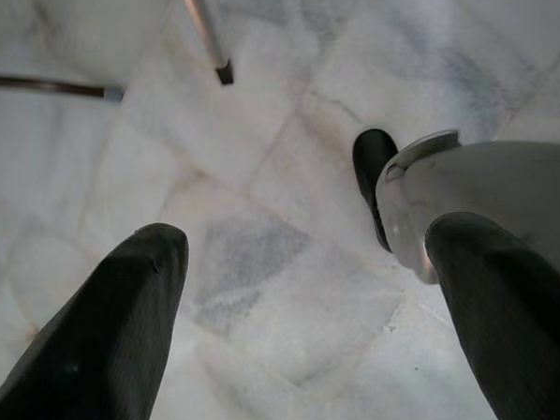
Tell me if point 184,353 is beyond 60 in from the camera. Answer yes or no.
no
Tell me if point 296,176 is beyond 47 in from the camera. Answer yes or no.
no
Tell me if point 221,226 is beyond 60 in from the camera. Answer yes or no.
no
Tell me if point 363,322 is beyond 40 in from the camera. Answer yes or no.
no
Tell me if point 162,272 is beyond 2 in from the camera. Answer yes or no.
yes
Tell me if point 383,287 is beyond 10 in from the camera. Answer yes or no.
yes
